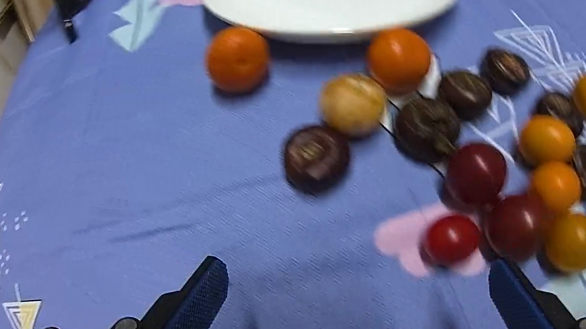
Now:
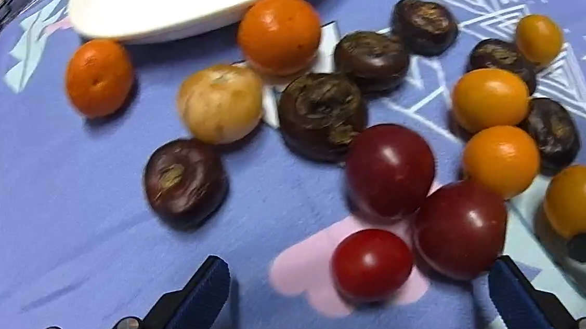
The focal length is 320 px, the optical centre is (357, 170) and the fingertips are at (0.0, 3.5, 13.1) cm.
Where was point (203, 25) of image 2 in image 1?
[333, 38]
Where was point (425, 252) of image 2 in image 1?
[491, 239]
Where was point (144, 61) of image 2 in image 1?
[273, 54]
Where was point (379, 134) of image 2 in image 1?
[476, 150]
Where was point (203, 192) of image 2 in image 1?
[336, 167]
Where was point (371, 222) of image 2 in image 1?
[457, 210]
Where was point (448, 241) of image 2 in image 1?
[509, 234]
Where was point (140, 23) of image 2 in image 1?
[279, 23]
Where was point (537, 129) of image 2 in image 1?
[577, 167]
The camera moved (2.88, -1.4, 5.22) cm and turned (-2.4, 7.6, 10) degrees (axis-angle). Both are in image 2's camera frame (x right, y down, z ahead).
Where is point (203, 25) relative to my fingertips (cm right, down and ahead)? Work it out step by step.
Same point in image 1: (333, 38)
Lens distortion: too large to triangulate
Estimated depth ≈ 15.0 cm
Right of the camera ≈ -8.6 cm
Down from the camera ≈ -8.1 cm
Offset = (right, down, depth) - fingertips = (-8.6, -8.1, 15.0) - (0.0, 3.5, 13.1) = (-8.6, -11.6, 1.9) cm
If I closed now, would that point be between the fingertips? no
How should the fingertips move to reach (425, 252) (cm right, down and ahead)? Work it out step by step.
Same point in image 1: (491, 239)
Lens distortion: large, but it mostly cancels out here
Corrected for the turn = (491, 239) rotated by (2.4, -7.6, -10) degrees = (451, 203)
Parallax in y = 203 - 252 = -49 px
Pixels from centre = 203 - 170 = 33 px
Depth = (focal length · move down - pixels from centre · move ahead) / parallax = (320 · (-1.4) - 33 · 5.22) / (-49) = (-448 - 172.26) / (-49) = -620.26 / (-49) = 12.7 cm
Right of the camera ≈ 2.8 cm
Down from the camera ≈ 3.4 cm
Offset = (right, down, depth) - fingertips = (2.8, 3.4, 12.7) - (0.0, 3.5, 13.1) = (2.8, -0.1, -0.4) cm
If I closed now, would that point be between the fingertips? maybe
